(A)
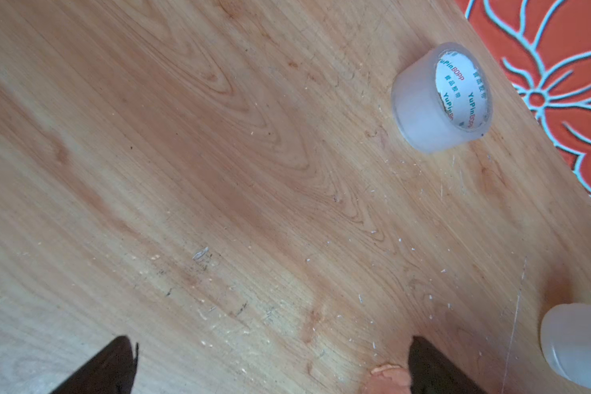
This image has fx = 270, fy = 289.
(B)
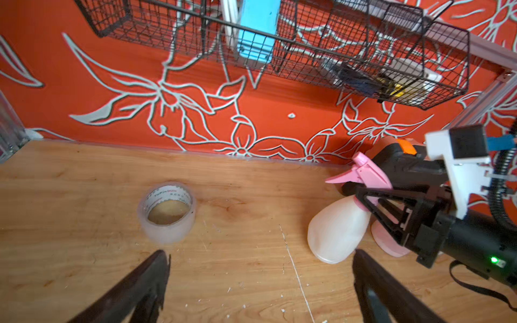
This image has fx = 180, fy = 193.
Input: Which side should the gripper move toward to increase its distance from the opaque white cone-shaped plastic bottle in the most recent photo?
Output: left
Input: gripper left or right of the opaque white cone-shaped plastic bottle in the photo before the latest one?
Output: left
